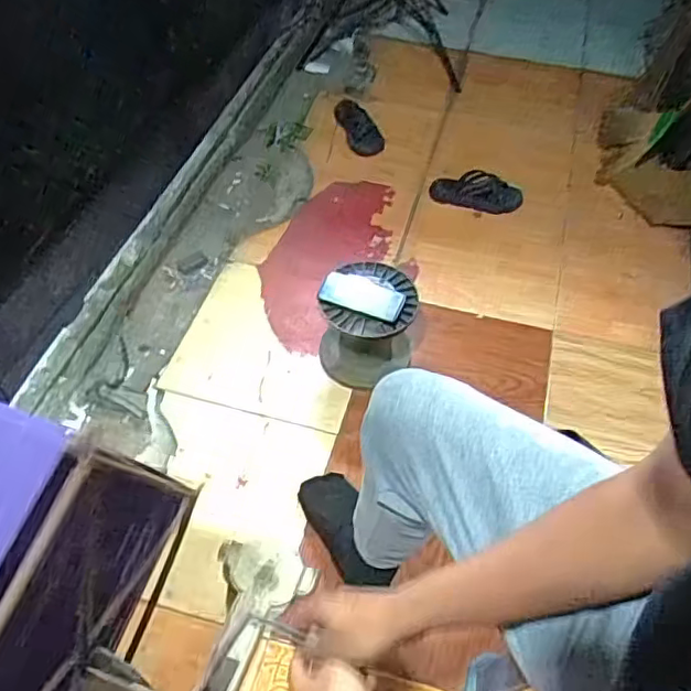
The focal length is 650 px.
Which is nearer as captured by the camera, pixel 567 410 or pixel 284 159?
pixel 567 410

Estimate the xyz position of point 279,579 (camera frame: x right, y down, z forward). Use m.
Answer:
(-0.110, 0.391, 1.096)

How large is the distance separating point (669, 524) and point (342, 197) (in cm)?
141.1

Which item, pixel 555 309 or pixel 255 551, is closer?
pixel 255 551

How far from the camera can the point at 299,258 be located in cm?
165.0

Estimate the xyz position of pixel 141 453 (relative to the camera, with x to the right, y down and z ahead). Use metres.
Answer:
(-0.395, 0.209, 1.277)

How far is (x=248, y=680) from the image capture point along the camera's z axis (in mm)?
1018

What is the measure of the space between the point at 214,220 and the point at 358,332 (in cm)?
63.6

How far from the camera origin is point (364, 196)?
1.75m

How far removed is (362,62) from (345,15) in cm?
16.9

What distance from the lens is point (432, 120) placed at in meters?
1.81

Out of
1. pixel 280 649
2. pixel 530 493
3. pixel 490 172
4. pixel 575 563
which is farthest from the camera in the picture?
pixel 490 172

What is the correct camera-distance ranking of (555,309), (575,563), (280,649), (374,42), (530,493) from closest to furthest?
(575,563), (530,493), (280,649), (555,309), (374,42)

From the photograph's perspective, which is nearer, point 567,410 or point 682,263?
point 567,410

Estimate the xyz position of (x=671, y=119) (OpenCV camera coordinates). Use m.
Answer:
(0.837, -0.580, 1.637)

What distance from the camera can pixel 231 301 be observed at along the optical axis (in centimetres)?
153.1

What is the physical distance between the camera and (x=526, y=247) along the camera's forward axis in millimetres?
1573

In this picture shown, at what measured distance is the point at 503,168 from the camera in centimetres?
171.4

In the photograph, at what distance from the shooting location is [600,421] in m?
1.29

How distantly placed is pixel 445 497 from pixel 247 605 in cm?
55.8

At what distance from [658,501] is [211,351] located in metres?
1.09

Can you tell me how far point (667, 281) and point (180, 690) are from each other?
1.31 meters

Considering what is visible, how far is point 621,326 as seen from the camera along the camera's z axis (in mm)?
1418
